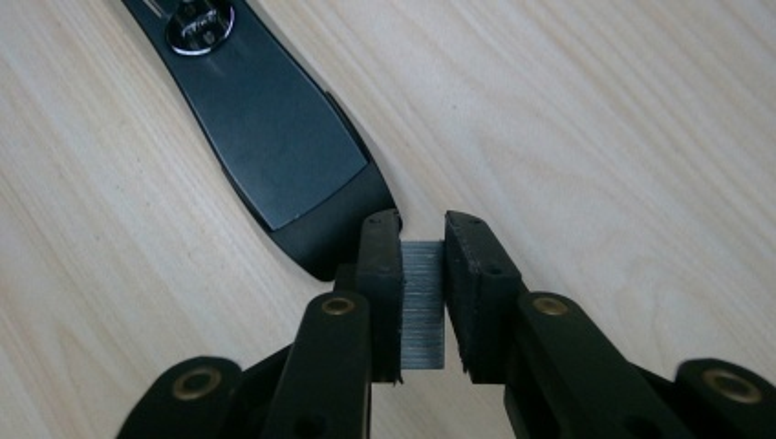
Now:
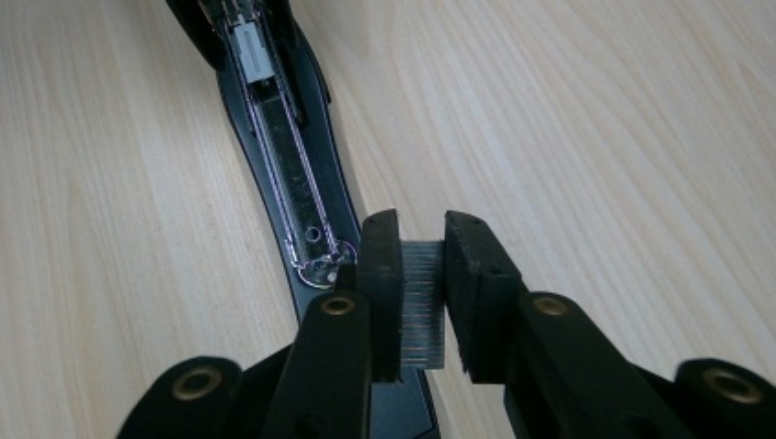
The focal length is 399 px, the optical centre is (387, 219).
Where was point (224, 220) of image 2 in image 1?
[79, 34]
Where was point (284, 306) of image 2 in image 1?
[175, 104]
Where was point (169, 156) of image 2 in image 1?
out of view
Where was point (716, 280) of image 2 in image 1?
out of view
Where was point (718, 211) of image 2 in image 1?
out of view
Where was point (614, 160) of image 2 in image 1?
out of view
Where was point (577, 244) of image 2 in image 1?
out of view
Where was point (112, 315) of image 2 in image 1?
out of view
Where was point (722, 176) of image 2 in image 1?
out of view
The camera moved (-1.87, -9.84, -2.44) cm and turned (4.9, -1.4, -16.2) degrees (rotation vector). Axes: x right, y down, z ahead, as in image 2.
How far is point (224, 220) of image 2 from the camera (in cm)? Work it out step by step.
Same point in image 1: (79, 34)
Lens distortion: small
With the camera's turn undone = (79, 34) rotated by (-4.9, 1.4, 16.2) degrees = (162, 5)
Shift in y = 5 - 220 = -215 px
Pixels from centre = 5 - 219 = -214 px
Depth = (focal length * move down - pixels from centre * move ahead) / shift = (399 * (-9.84) - (-214) * (-2.44)) / (-215) = (-3926.16 - 522.16) / (-215) = -4448.32 / (-215) = 20.7 cm
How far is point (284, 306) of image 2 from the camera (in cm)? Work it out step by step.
Same point in image 1: (175, 104)
Lens distortion: small
With the camera's turn undone = (175, 104) rotated by (-4.9, 1.4, 16.2) degrees = (227, 90)
Shift in y = 90 - 306 = -216 px
Pixels from centre = 90 - 219 = -129 px
Depth = (focal length * move down - pixels from centre * move ahead) / shift = (399 * (-9.84) - (-129) * (-2.44)) / (-216) = (-3926.16 - 314.76) / (-216) = -4240.92 / (-216) = 19.6 cm
